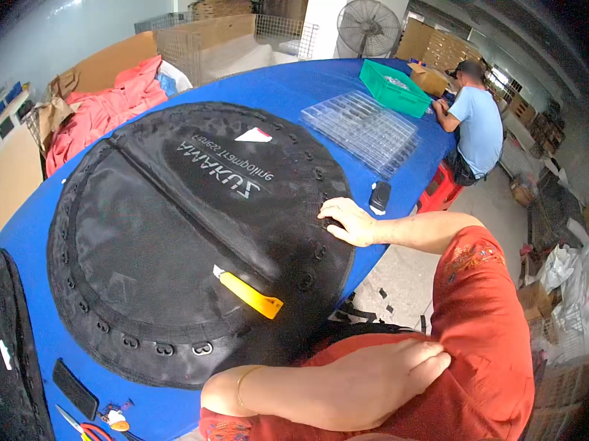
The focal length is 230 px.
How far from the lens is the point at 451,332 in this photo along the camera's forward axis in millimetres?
162

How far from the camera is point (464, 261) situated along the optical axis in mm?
239

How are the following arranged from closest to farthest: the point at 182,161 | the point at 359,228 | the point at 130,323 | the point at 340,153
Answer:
the point at 130,323 < the point at 359,228 < the point at 182,161 < the point at 340,153

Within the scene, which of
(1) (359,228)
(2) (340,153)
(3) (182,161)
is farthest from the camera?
(2) (340,153)

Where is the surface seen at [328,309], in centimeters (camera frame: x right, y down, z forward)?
(7.5, 18.8, 44.9)

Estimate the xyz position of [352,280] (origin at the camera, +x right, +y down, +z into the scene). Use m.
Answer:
(0.131, 0.133, 0.481)

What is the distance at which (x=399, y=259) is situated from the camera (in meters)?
1.349

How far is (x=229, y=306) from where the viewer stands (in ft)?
1.315

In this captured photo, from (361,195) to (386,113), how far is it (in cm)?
48.0

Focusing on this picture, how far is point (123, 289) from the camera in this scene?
36.1cm

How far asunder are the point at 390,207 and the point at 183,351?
60.9cm

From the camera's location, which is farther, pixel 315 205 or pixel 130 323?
pixel 315 205

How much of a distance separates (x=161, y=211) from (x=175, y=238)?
0.285 ft

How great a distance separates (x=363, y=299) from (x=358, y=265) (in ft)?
2.659

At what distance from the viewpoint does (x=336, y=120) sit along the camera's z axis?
2.366 ft

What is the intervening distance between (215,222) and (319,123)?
0.482m

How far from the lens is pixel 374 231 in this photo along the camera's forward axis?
498 mm

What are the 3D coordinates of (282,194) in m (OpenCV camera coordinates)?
(-0.031, -0.064, 0.557)

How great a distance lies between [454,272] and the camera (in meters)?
0.247

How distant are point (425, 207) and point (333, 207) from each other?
137.8 cm

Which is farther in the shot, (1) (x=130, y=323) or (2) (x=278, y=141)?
(2) (x=278, y=141)

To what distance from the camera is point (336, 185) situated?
1.977 feet
